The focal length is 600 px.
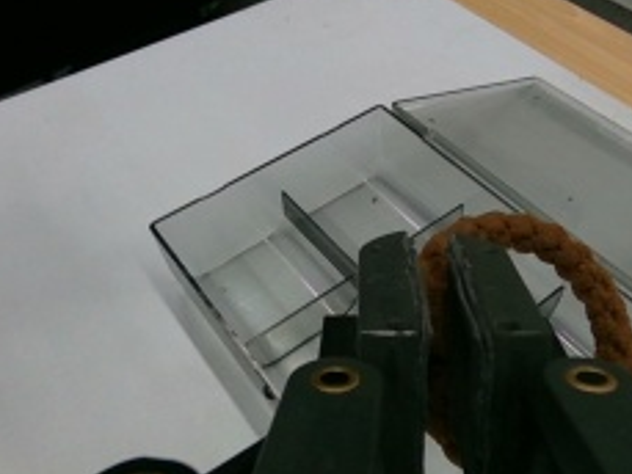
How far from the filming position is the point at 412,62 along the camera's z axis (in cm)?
38.3

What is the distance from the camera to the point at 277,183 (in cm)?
27.5

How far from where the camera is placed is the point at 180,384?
0.825 feet

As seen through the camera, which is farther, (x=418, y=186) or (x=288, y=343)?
(x=418, y=186)

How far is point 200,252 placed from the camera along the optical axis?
271mm

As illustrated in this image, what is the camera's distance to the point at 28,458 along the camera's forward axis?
0.778 feet

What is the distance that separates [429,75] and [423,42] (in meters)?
0.04

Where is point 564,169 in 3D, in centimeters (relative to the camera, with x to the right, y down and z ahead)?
(12.9, -3.5, 30.1)

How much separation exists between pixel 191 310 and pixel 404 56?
21.8cm

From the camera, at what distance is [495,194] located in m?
0.25

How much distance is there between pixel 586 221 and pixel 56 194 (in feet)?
0.90

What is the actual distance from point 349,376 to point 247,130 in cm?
29.5

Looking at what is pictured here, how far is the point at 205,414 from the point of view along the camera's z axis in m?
0.24

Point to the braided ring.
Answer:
(564, 268)

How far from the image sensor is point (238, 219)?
0.27 metres

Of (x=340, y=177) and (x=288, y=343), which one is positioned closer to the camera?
(x=288, y=343)

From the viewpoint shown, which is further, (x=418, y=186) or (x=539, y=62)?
(x=539, y=62)

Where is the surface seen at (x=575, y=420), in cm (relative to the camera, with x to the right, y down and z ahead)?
(2.7, 1.9, 5.9)
